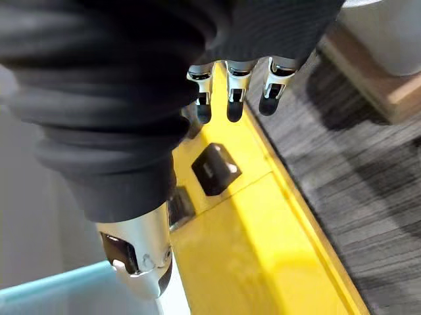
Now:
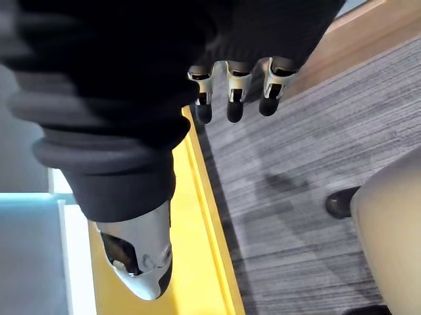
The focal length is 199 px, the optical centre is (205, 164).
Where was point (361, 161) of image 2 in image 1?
out of view
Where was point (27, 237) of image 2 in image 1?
[124, 300]
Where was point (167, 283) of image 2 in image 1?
on the gripper
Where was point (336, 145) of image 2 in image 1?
out of view
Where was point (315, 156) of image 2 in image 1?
out of view
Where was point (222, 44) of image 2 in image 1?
on the gripper
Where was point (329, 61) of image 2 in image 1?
out of view
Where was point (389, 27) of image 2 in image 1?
out of view
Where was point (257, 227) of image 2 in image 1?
[397, 288]
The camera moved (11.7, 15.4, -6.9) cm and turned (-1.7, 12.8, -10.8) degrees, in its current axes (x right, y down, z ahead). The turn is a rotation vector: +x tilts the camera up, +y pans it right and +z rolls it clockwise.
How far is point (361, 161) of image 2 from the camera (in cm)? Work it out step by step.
In image 1: out of view, so can't triangulate
Depth by eye ≈ 52.2 cm
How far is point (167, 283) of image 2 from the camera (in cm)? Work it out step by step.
In image 1: it moves with the camera, so can't triangulate
Depth by eye ≈ 9.0 cm
